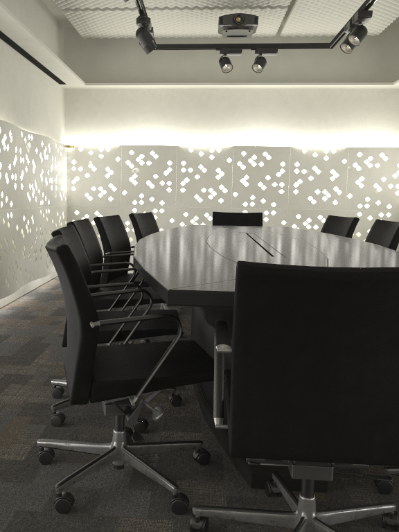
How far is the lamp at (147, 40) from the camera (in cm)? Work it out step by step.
Edges: (138, 28), (153, 50)
Physical size ~ 19.0 cm
Size in pixels = sqrt((153 - 138)**2 + (50 - 28)**2) = 27 px
Focal length ~ 610 px
Depth = focal length * physical size / size in pixels = 610 * 19.0 / 27 = 429.3 cm
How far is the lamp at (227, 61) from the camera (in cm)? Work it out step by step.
Edges: (228, 47), (228, 73)
Physical size ~ 20.4 cm
Size in pixels = 73 - 47 = 26 px
Depth = focal length * physical size / size in pixels = 610 * 20.4 / 26 = 478.6 cm
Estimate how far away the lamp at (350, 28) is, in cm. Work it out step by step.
Edges: (356, 23), (346, 53)
Physical size ~ 22.1 cm
Size in pixels = sqrt((356 - 346)**2 + (53 - 23)**2) = 32 px
Depth = focal length * physical size / size in pixels = 610 * 22.1 / 32 = 421.3 cm
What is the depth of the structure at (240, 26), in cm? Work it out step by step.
Edges: (218, 25), (258, 25)
Physical size ~ 33.7 cm
Size in pixels = 258 - 218 = 40 px
Depth = focal length * physical size / size in pixels = 610 * 33.7 / 40 = 513.9 cm
